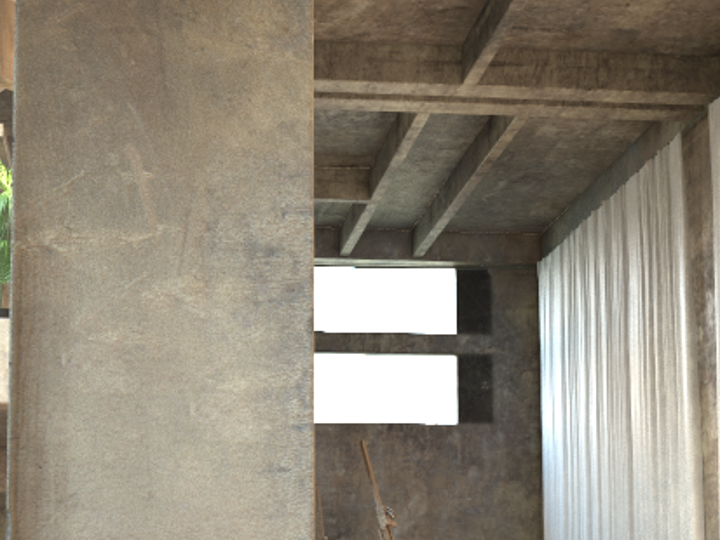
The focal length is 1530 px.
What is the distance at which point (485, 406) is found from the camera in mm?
30047

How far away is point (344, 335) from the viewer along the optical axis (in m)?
30.0

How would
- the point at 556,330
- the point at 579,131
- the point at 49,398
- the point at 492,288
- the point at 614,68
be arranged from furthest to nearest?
the point at 492,288, the point at 556,330, the point at 579,131, the point at 614,68, the point at 49,398

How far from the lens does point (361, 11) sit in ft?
66.4

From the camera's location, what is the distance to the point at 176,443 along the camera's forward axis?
5426mm

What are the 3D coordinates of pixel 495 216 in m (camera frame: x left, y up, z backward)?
(-2.55, 0.96, -29.50)

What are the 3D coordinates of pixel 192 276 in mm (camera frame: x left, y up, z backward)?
(607, -24, -5580)

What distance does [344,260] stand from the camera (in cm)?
3009

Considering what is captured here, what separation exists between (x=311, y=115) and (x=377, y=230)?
24.4m

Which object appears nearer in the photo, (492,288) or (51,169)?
(51,169)

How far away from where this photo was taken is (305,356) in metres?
5.57

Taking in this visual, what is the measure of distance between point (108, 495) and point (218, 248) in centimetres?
99

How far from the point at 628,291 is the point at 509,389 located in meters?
5.96

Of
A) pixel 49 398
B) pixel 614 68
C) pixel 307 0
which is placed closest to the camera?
pixel 49 398

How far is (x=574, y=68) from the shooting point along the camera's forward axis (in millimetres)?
21567

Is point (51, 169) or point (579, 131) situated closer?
point (51, 169)

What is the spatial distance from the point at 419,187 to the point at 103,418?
2235 cm

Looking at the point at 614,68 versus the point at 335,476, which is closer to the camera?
the point at 614,68

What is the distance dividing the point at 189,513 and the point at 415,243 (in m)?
24.6

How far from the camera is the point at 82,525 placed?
5306 millimetres

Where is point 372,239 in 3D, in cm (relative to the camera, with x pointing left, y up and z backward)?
(-23, 56, -3017)

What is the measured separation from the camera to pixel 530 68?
21.5m

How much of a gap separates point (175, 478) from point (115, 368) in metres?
0.45
